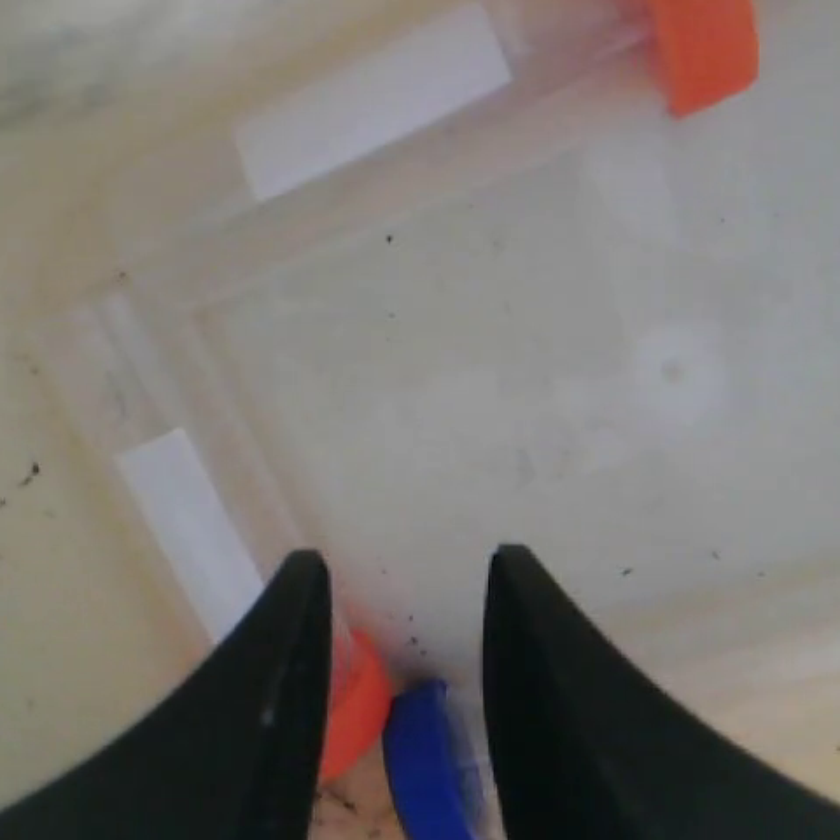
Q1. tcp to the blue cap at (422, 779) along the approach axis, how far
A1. 3.0 centimetres

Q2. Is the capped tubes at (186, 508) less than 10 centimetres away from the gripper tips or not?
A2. yep

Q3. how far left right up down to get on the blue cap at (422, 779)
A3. 0.3 centimetres right, then 5.9 centimetres down

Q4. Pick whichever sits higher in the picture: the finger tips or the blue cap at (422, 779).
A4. the finger tips

